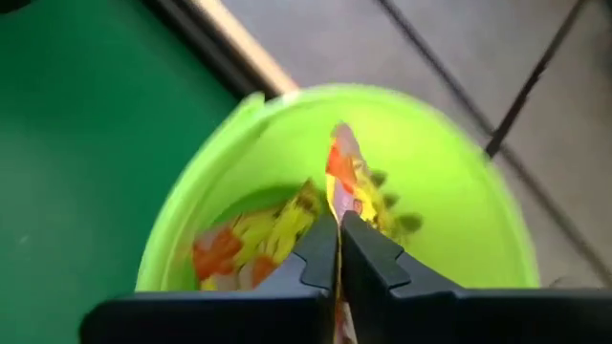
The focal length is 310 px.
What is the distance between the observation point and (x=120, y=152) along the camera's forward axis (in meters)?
0.178

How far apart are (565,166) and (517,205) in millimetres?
579

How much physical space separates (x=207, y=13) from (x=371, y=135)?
0.143 metres

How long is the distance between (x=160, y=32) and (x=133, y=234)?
0.426ft

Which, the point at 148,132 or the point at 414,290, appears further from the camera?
the point at 148,132

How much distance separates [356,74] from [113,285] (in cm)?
134.2

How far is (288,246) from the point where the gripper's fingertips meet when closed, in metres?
0.064

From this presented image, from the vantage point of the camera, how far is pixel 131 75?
0.619 feet

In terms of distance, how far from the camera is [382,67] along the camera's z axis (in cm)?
144.4

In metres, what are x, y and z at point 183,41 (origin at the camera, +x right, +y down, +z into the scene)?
(-0.085, -0.087, 0.205)

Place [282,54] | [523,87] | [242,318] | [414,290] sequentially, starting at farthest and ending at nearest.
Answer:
[523,87] > [282,54] > [414,290] > [242,318]

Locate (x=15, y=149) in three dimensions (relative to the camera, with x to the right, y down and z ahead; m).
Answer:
(-0.153, -0.012, 0.159)

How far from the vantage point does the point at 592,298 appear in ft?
0.112

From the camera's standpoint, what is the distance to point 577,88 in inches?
84.46

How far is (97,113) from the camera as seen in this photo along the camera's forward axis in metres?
0.177

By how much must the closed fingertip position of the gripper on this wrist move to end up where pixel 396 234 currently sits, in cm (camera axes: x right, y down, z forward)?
(3.7, 1.6, 6.4)

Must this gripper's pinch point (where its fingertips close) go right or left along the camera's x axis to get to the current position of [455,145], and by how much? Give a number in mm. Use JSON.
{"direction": "right", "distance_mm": 49}

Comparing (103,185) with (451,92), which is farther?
(451,92)

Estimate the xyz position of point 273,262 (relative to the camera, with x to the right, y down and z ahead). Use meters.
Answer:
(-0.019, 0.046, 0.158)

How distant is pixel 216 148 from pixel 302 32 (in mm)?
1349

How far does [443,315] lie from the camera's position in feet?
0.127

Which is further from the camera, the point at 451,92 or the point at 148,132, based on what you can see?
the point at 451,92

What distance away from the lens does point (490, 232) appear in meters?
0.133

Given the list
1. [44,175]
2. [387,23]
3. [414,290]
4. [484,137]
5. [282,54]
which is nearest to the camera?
[414,290]

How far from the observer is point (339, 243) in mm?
89

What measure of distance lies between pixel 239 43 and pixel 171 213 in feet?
0.519

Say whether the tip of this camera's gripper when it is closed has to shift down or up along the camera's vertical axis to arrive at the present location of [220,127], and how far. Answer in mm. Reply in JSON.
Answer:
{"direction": "up", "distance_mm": 48}
